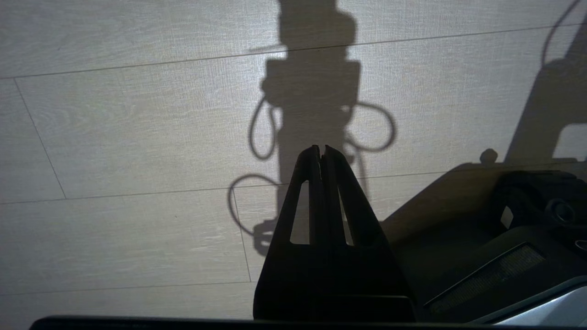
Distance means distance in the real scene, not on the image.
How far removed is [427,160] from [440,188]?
0.057m

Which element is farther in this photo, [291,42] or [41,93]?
[41,93]

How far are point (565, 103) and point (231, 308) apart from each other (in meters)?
0.653

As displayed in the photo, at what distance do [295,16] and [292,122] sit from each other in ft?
0.463

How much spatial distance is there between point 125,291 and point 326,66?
560 mm

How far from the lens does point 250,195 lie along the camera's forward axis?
488 mm

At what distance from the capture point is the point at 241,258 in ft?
1.766

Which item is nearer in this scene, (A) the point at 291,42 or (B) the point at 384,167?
(A) the point at 291,42

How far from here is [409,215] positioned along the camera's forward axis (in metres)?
0.497

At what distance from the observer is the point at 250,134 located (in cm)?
44.9

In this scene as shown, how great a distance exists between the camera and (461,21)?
385 mm

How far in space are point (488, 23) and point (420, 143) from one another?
175 millimetres

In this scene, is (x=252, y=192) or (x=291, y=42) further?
(x=252, y=192)

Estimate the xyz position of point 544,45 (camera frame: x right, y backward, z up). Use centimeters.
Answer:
(33.3, -39.5, 16.4)

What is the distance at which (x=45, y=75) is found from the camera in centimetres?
42.3

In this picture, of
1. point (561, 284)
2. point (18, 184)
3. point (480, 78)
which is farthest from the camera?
point (18, 184)

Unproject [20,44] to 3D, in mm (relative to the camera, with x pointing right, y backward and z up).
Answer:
(-377, -408, 171)

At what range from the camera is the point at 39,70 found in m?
0.420

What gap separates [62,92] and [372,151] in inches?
18.33

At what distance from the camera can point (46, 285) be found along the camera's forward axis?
0.578m

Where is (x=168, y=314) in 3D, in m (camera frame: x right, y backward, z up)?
(-0.256, -0.599, -0.296)

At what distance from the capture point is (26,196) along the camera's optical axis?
1.647 feet

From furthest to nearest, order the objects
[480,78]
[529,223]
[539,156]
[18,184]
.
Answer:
[18,184] → [539,156] → [480,78] → [529,223]
